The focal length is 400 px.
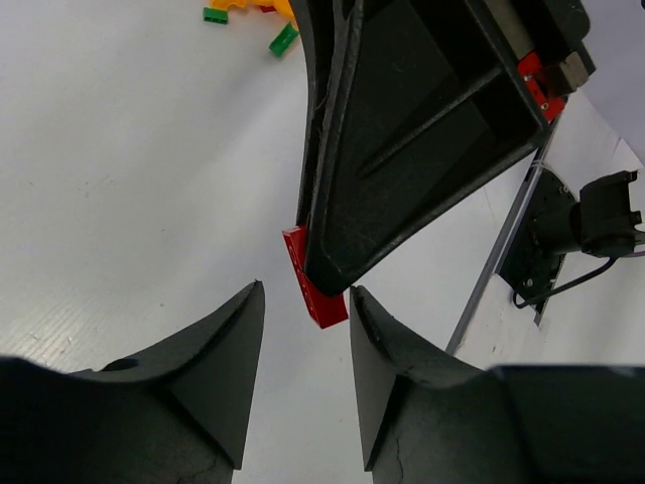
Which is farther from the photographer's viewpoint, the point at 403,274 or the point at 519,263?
the point at 519,263

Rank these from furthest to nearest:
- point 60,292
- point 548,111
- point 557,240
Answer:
point 557,240
point 60,292
point 548,111

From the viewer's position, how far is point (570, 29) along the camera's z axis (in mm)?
102

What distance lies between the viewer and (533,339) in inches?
20.51

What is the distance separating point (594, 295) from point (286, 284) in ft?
1.641

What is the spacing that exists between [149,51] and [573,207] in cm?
50.8

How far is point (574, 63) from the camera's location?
0.103m

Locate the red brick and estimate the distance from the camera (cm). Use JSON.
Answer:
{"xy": [314, 294], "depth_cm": 12.0}

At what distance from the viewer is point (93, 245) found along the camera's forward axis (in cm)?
31.9

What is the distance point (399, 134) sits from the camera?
115mm

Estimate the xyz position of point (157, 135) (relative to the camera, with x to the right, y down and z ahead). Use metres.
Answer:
(-0.148, -0.099, 0.355)

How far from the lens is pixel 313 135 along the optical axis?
0.127 meters

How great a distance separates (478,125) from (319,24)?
0.059 metres

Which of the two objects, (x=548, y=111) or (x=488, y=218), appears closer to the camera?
(x=548, y=111)

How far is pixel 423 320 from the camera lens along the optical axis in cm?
44.7

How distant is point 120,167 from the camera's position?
33.8 cm

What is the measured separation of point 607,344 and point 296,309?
0.510 metres

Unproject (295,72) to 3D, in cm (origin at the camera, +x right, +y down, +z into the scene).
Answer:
(-2.8, -18.8, 42.9)
